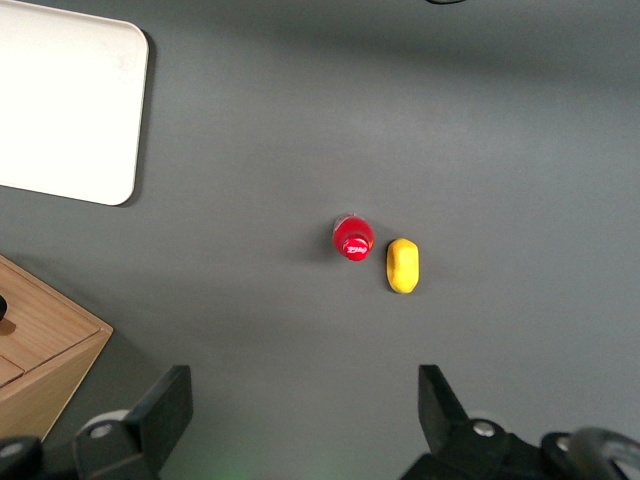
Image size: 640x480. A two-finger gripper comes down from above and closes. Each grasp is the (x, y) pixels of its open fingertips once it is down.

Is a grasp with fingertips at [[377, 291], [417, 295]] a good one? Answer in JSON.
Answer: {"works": false, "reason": "slips"}

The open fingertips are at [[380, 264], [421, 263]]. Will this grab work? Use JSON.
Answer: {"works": true}

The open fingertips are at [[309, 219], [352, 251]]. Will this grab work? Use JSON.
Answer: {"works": false, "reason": "finger_hits_object"}

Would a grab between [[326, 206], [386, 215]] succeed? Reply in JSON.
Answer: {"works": false, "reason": "misses"}

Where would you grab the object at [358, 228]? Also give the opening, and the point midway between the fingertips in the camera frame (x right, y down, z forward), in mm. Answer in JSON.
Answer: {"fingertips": [[324, 236], [384, 240]], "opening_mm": 68, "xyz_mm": [34, -2, 438]}

